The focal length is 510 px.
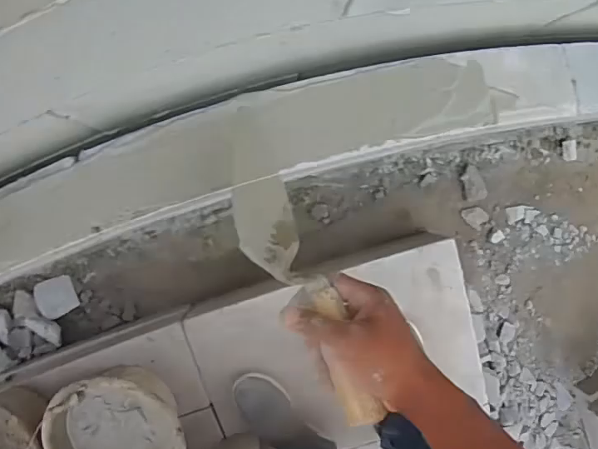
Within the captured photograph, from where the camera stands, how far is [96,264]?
1173 mm

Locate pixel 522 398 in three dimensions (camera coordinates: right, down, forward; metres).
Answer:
(0.612, 0.453, 1.240)

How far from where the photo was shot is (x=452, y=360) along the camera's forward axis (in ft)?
3.366

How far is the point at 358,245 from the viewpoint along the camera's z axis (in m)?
1.249

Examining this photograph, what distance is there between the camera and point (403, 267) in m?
1.061

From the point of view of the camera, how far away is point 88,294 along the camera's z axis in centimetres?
119.5

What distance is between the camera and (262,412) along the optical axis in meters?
1.019

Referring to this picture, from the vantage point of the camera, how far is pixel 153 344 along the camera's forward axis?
3.398 ft

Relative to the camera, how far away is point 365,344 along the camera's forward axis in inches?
15.08

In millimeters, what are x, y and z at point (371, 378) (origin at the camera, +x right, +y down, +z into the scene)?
(55, 117, 376)

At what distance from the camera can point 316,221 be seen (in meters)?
1.226

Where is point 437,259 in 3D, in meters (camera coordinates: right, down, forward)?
(0.293, 0.068, 1.055)
